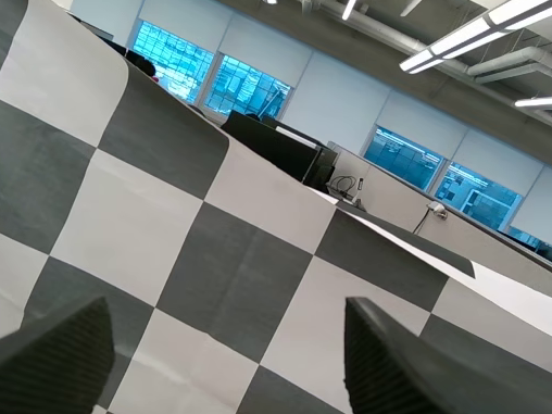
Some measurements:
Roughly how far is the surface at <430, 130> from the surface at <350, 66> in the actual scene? About 1.32 m
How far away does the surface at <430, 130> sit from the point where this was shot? About 5.37 m
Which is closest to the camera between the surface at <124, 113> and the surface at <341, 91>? The surface at <124, 113>
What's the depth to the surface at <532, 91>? About 4.99 m
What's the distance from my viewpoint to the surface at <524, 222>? About 5.48 m
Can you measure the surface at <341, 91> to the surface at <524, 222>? About 2.94 m
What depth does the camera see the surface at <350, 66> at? About 5.18 m
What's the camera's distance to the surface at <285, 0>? About 5.00 m
